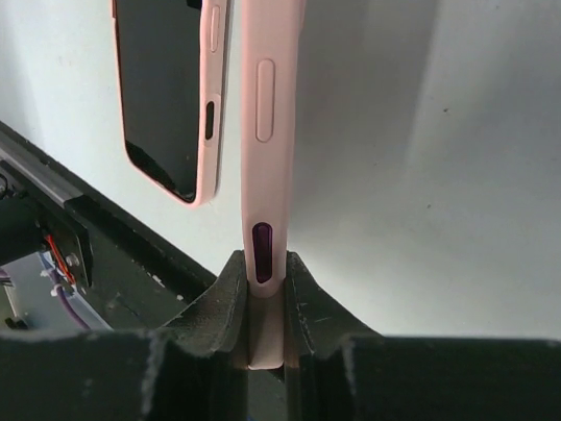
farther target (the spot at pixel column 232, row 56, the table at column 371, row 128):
The spot at pixel column 232, row 56
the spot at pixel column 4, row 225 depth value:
38 centimetres
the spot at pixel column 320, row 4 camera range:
14 centimetres
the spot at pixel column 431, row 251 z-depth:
15 centimetres
